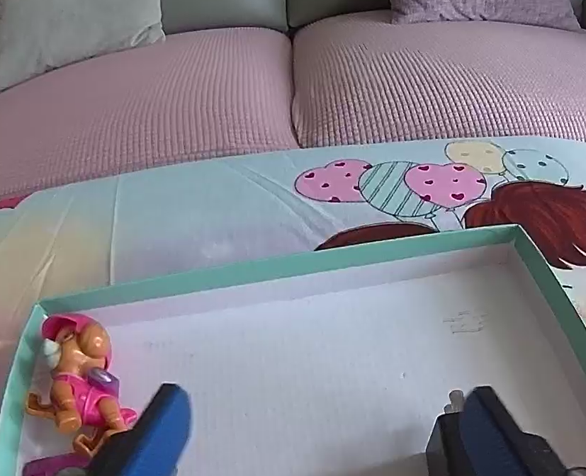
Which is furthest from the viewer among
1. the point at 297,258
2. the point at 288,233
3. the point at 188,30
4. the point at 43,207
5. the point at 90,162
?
the point at 188,30

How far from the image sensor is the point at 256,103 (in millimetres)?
508

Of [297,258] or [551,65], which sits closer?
[297,258]

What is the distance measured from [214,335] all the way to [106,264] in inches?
4.32

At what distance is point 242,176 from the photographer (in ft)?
1.151

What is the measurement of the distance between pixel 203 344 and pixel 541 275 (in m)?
0.190

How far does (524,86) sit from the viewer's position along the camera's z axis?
0.459 m

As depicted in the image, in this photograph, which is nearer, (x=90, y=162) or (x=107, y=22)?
(x=90, y=162)

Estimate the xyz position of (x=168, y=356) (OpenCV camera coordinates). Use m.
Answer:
(-0.069, 0.063, 0.224)

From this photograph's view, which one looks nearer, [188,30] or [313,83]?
[313,83]

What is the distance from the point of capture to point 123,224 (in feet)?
1.048

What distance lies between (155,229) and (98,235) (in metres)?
0.050

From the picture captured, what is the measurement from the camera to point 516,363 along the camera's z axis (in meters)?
0.197

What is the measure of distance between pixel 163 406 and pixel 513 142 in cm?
37.3

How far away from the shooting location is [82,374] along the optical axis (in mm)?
191

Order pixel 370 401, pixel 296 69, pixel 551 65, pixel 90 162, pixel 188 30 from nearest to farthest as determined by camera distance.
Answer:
pixel 370 401
pixel 90 162
pixel 551 65
pixel 296 69
pixel 188 30

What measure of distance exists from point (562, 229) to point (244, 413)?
0.238 metres

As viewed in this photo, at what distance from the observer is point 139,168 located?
415 millimetres

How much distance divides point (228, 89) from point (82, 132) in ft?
0.629

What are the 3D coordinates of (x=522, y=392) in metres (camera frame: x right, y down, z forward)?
(0.113, 0.075, 0.184)

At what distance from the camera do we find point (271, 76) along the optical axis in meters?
0.590

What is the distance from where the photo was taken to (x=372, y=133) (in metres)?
0.432

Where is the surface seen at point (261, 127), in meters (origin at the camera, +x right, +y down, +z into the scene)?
(-0.036, -0.121, 0.468)
